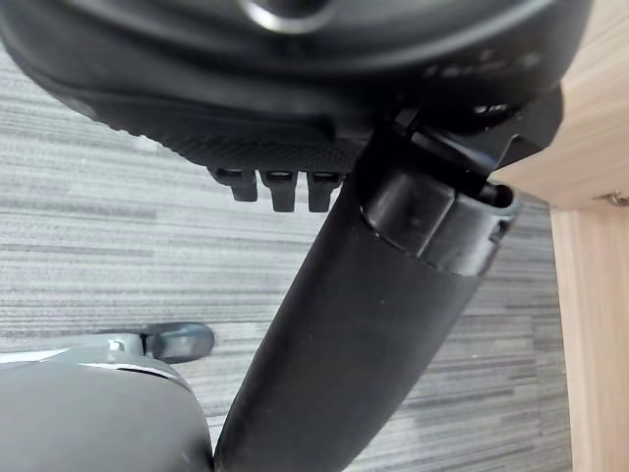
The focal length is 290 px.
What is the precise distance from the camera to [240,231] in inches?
23.37

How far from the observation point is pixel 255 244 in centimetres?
59.9

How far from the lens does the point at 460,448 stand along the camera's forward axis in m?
0.700

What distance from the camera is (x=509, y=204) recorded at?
51mm

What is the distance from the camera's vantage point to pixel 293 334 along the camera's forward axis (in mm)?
61

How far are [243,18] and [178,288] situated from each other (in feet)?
1.897

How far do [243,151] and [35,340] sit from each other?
608 millimetres

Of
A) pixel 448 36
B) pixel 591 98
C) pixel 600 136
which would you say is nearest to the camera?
pixel 448 36

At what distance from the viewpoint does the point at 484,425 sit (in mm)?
731

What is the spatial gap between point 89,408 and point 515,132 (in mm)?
146

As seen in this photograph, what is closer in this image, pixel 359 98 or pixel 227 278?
pixel 359 98

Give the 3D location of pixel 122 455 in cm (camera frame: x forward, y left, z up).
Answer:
(8.8, 6.1, -6.1)

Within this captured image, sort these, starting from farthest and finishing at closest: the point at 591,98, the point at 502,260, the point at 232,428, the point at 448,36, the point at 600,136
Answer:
the point at 502,260 > the point at 600,136 > the point at 591,98 > the point at 232,428 > the point at 448,36

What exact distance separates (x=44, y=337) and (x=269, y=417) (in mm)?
600

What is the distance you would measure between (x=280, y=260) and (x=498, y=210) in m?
0.577

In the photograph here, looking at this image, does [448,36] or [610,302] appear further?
[610,302]

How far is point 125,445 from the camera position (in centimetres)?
9.2

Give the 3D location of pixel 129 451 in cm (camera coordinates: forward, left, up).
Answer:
(9.1, 6.0, -6.1)

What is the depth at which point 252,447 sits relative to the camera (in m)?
0.075

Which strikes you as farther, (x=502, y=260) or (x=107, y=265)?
(x=502, y=260)

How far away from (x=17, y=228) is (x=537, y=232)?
1.214 metres

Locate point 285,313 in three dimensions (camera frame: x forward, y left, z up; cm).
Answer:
(6.6, 0.9, -1.4)

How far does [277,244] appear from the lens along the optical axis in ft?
2.016
